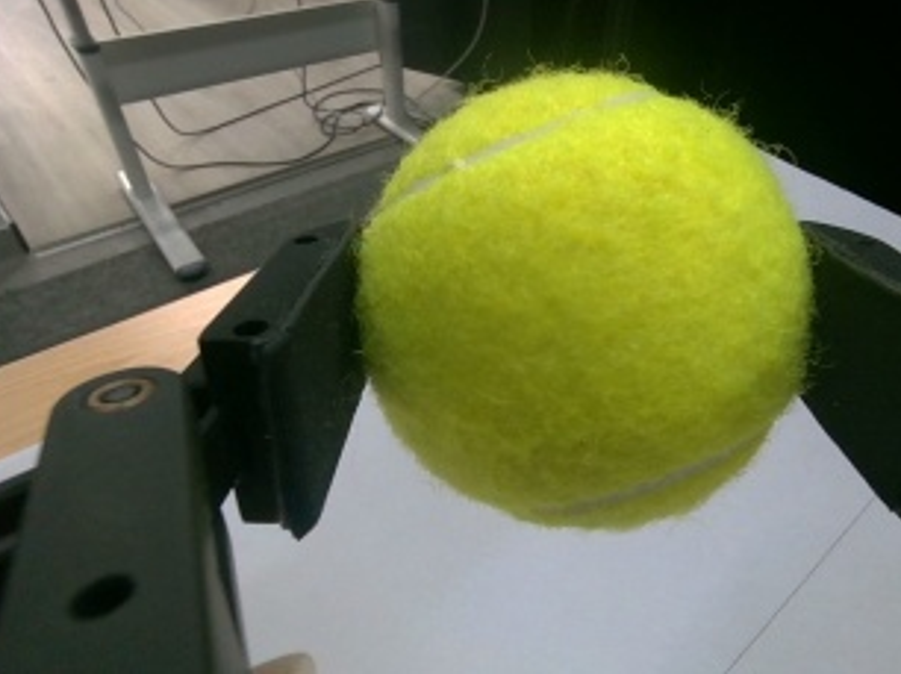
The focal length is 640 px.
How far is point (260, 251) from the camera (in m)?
1.569
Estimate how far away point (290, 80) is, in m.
2.353
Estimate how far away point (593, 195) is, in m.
0.081
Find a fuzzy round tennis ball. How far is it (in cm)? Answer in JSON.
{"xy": [581, 295], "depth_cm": 8.1}
